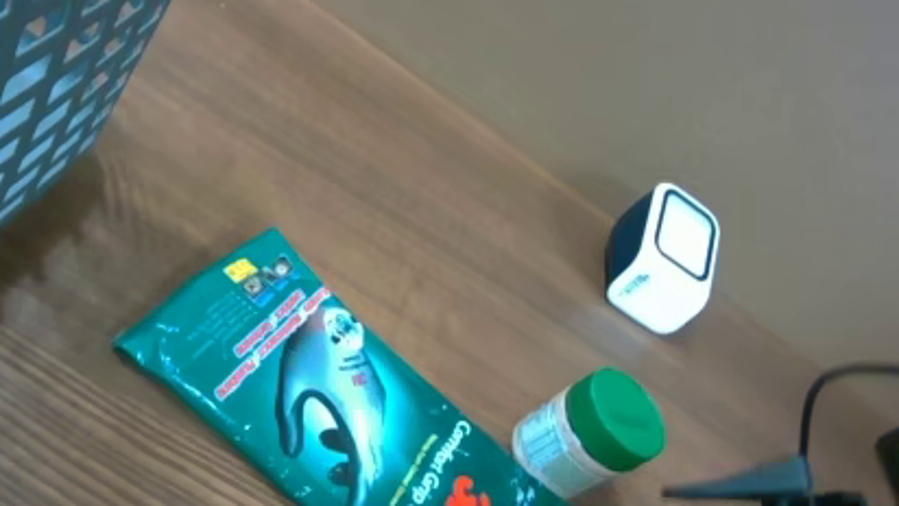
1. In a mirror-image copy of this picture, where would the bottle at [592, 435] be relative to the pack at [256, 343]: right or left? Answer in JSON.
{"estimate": "left"}
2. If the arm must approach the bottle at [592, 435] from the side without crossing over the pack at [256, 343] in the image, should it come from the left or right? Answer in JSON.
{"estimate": "right"}
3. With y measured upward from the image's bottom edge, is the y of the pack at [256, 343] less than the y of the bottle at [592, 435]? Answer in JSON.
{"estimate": "no"}
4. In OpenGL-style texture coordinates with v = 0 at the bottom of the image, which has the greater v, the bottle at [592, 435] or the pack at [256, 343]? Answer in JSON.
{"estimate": "the pack"}
